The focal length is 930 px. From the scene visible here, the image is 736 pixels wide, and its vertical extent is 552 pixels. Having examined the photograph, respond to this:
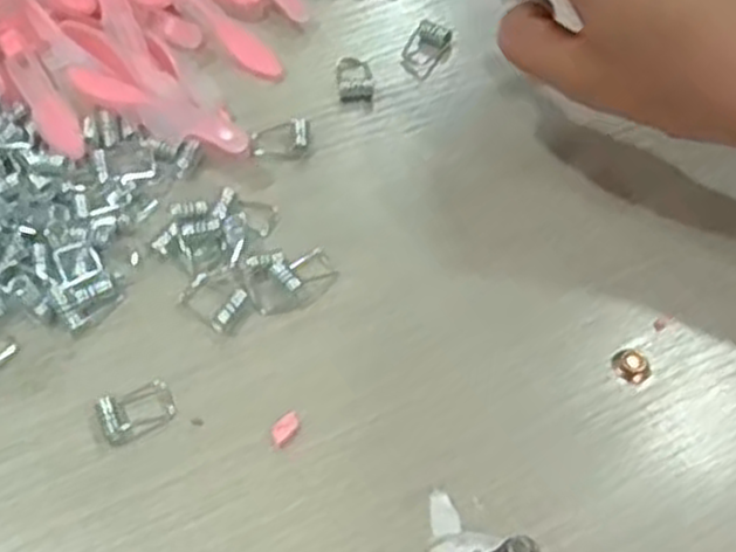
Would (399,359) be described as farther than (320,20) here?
No

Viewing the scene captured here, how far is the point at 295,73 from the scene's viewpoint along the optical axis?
383 millimetres

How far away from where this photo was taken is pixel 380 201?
1.129 feet

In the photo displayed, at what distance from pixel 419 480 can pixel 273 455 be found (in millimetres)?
45

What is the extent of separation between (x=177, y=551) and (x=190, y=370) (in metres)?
0.060

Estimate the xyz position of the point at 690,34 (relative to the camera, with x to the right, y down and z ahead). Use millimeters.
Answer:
(98, -73, 282)

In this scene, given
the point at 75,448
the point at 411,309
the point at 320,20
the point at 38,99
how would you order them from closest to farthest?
the point at 75,448, the point at 411,309, the point at 38,99, the point at 320,20

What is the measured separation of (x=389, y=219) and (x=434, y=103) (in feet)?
0.195

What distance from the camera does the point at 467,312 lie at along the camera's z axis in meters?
0.319

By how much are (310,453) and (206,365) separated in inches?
1.88

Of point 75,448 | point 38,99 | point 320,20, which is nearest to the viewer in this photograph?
point 75,448

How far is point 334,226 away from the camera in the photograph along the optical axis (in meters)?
0.338

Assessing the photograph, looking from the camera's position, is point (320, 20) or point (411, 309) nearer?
point (411, 309)

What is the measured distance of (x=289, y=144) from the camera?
0.357 metres

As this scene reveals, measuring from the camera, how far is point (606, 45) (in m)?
0.293

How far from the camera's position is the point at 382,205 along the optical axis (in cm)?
34.3

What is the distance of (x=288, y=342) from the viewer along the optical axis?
0.311m

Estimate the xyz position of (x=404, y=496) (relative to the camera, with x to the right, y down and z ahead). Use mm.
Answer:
(11, 66, 281)

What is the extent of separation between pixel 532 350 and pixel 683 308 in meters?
0.056

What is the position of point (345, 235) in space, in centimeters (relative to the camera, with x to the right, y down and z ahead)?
(-0.8, -1.5, 33.6)

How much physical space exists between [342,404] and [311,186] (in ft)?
0.297

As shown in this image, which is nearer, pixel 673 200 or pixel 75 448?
pixel 75 448

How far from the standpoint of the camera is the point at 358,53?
38.8 centimetres
